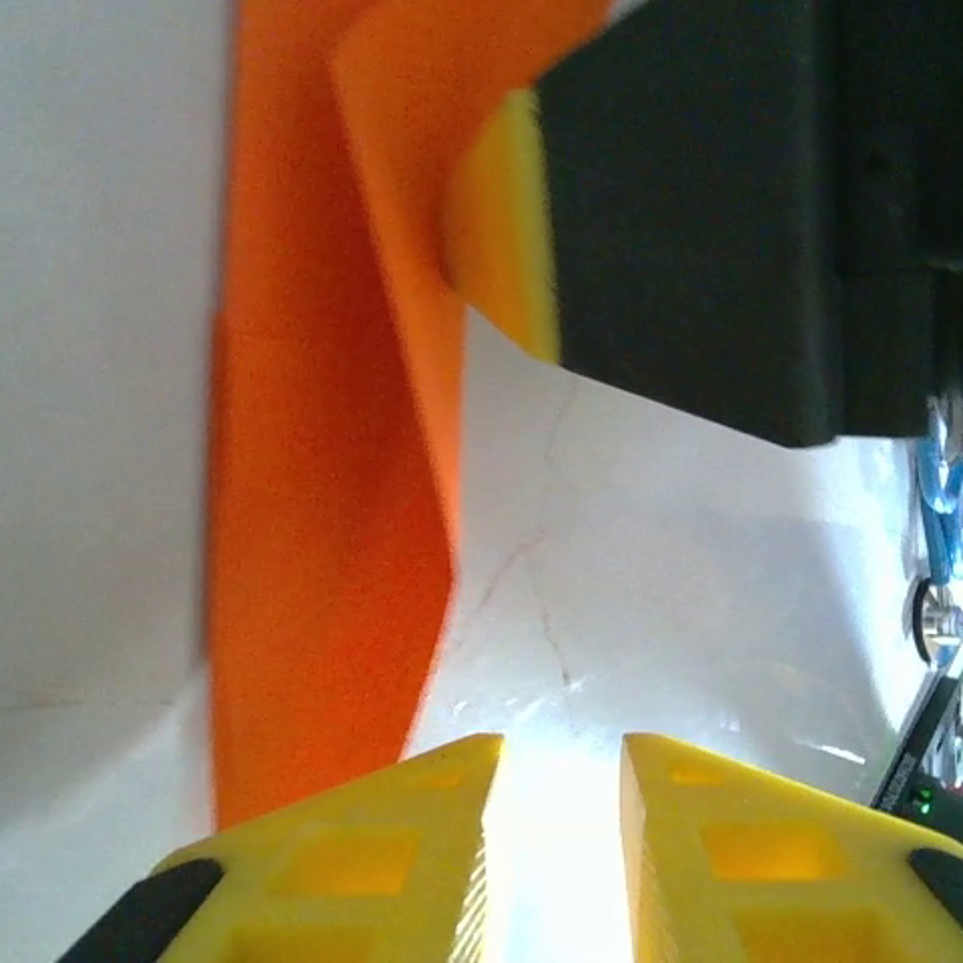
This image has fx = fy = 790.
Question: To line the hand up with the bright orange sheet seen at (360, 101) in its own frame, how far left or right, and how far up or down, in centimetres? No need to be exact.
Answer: Left 3 centimetres and up 7 centimetres

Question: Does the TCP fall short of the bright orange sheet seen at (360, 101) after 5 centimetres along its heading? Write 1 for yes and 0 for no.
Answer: 1

